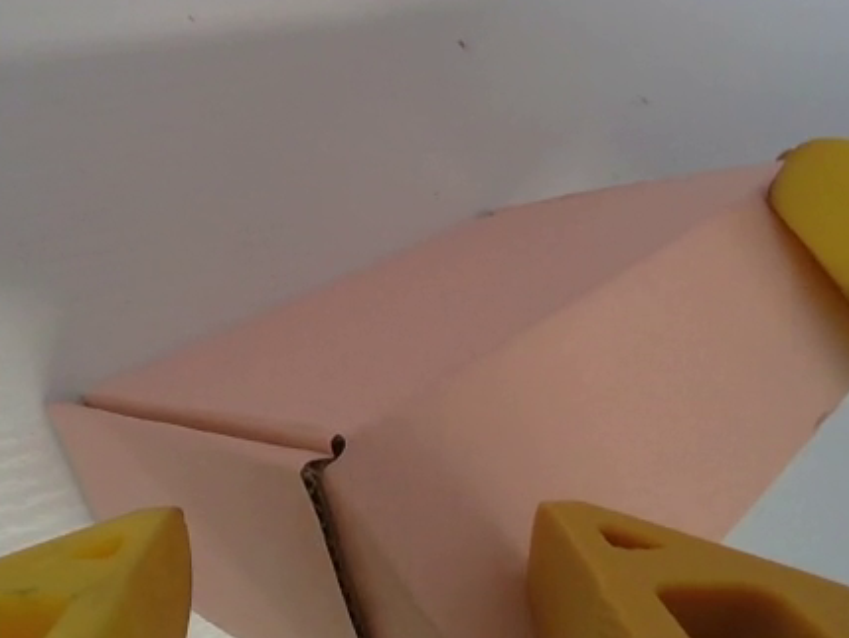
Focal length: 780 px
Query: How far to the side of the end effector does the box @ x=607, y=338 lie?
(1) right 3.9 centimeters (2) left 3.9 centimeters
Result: 1
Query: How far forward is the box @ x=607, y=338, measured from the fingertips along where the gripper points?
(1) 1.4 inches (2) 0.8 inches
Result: 1
